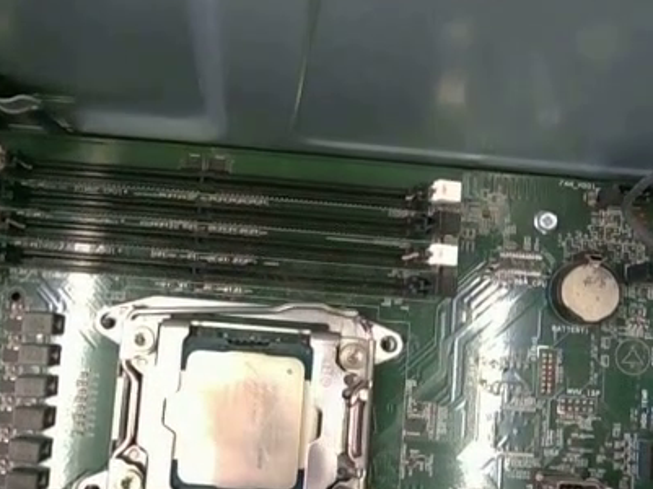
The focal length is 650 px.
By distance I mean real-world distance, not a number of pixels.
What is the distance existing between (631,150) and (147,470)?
0.599 ft

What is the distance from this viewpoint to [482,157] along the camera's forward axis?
0.743ft

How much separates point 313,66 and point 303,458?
0.390ft

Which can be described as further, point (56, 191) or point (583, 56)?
point (56, 191)

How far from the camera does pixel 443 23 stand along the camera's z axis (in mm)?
143

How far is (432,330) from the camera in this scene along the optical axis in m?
0.222

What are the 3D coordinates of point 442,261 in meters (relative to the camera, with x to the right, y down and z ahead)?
(0.036, 0.006, 0.207)

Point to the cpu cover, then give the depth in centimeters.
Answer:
(357, 405), 20.8 centimeters

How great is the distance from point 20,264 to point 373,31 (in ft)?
0.448

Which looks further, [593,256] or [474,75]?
[593,256]

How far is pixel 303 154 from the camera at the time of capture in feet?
0.734

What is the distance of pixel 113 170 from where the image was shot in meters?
0.214

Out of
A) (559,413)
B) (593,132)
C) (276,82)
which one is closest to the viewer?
(276,82)

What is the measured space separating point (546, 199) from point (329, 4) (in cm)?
12.7

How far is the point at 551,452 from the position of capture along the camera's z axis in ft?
0.721

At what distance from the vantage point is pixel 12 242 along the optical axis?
20.4 cm

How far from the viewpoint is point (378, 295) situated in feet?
0.721

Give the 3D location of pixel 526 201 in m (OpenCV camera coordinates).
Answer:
(0.069, -0.015, 0.233)
